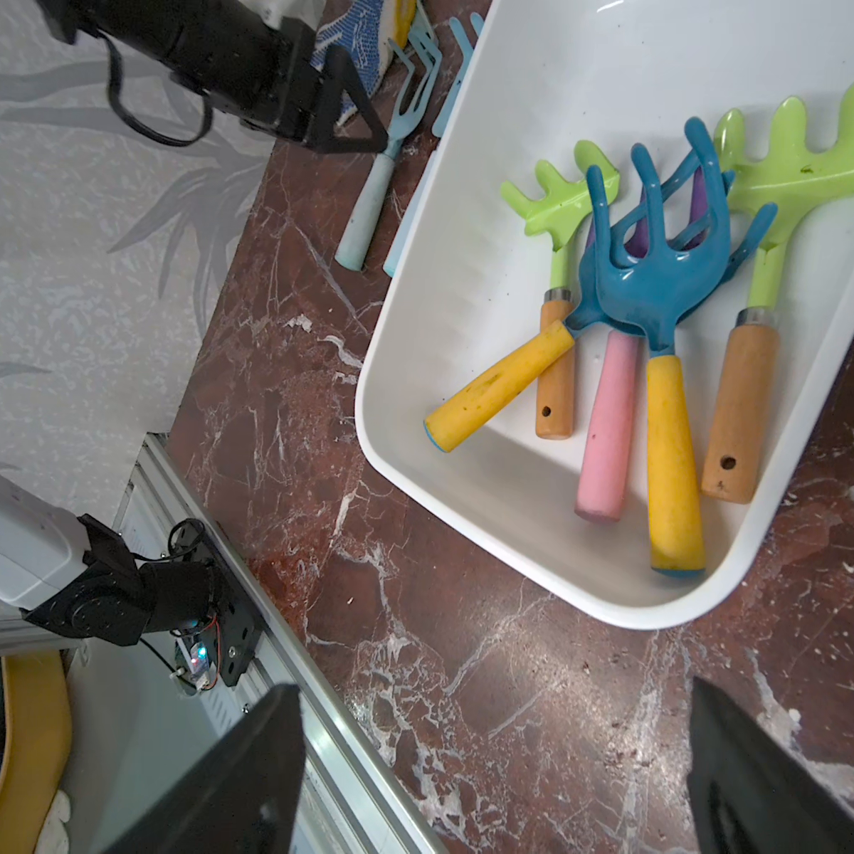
Q: Left or right: which direction should I push the pink handle near 602,487 to close its gap with the photo's centre line?
A: left
Q: After turning the image a quarter turn counterclockwise, would the wooden handle near 754,342 sit above or below the yellow handle near 507,378?
A: above
Q: When pixel columns are numbered from the left, which object has the smaller column index, the wooden handle near 754,342 or the pink handle near 602,487?
A: the pink handle
Q: If a horizontal line sweeps up the photo from its bottom edge, which would it touch first, the pink handle near 602,487 or the wooden handle near 754,342?
A: the pink handle
